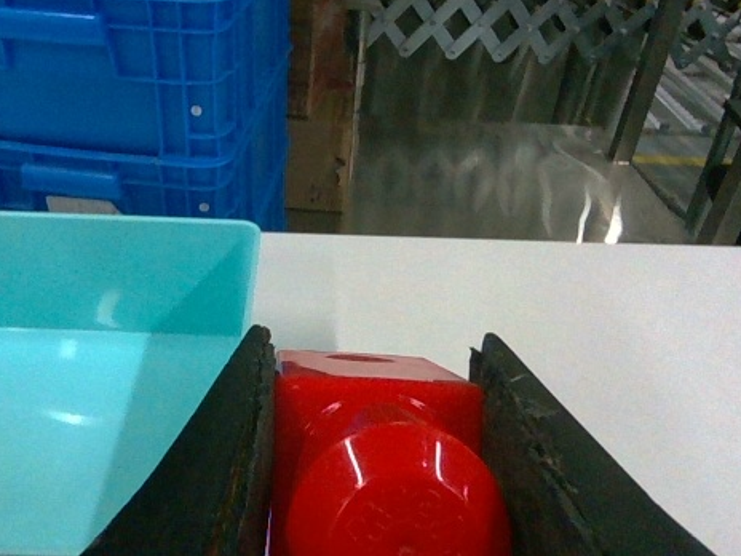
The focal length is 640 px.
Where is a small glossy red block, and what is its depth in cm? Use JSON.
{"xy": [384, 486], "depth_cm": 7.0}
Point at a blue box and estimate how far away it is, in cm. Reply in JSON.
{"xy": [0, 174], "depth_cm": 67.1}
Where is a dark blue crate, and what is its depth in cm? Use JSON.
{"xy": [139, 74], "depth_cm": 59.7}
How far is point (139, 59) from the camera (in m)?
0.59
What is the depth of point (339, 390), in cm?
8.6
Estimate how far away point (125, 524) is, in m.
0.06
